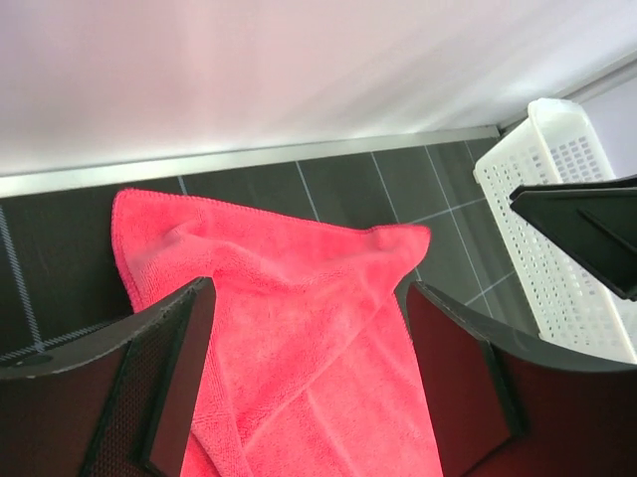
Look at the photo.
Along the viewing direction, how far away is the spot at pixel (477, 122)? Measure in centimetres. 56.1 cm
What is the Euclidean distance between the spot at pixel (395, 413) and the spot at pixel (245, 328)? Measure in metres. 0.158 m
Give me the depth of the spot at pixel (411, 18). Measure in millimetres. 227 mm
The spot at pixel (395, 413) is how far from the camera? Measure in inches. 13.1 in
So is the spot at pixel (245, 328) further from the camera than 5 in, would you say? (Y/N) Y
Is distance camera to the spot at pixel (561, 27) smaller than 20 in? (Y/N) Y
